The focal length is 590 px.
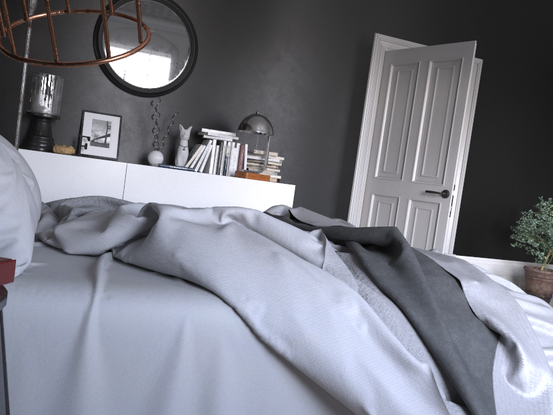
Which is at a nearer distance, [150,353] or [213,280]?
[150,353]

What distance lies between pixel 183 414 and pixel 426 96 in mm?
4700

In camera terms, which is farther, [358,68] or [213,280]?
[358,68]

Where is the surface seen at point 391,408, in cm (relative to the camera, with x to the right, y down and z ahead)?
(32, 56, 167)

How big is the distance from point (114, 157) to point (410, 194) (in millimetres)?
2805

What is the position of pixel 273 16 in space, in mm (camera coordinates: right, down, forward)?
(-30, -1828, 5669)

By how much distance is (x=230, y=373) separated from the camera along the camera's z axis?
169cm

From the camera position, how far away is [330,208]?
611 cm

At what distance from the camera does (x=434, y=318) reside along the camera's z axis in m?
1.83

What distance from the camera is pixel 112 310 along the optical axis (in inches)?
61.5

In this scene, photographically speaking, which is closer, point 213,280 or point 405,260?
point 213,280

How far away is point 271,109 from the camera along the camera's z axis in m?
5.76

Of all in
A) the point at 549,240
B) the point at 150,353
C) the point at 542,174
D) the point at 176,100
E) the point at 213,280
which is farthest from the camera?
the point at 542,174

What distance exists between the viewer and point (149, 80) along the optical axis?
526cm

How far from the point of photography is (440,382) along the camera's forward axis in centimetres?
177

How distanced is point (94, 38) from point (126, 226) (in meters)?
3.59

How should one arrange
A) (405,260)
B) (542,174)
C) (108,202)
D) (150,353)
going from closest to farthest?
(150,353), (405,260), (108,202), (542,174)

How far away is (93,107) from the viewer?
513cm

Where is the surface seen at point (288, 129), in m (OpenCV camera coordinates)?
(0.12, -0.77, 5.85)

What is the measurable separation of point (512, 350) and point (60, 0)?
15.0 ft

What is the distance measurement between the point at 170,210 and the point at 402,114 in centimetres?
443

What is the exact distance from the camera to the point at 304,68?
5846mm

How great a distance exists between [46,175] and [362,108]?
3226mm
